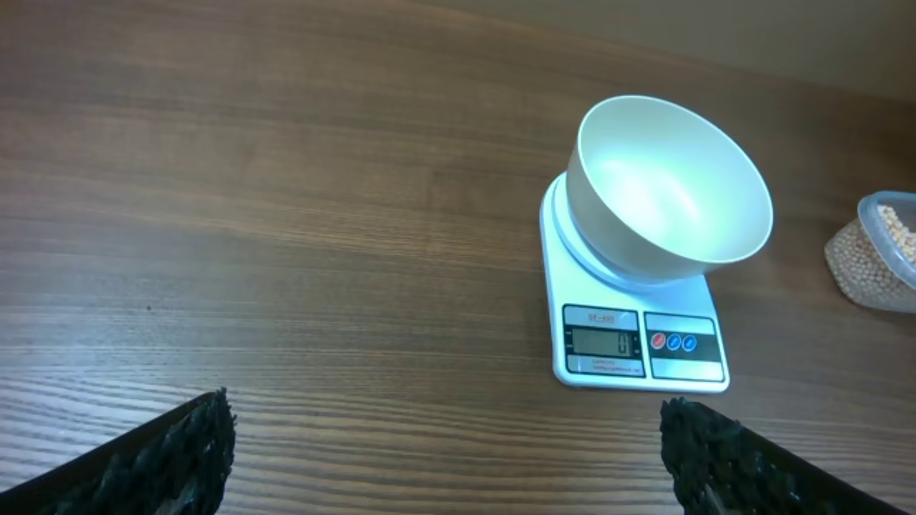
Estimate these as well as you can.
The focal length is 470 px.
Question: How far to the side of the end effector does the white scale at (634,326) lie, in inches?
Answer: right by 5.7in

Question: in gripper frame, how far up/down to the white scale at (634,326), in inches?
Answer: down by 5.7in

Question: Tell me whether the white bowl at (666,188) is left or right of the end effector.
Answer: right

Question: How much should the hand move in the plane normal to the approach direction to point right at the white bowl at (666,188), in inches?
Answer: right by 7.6in, down by 2.3in

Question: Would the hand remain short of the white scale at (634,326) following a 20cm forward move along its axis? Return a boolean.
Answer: true

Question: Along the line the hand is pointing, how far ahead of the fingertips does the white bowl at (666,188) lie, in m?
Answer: around 0.347m

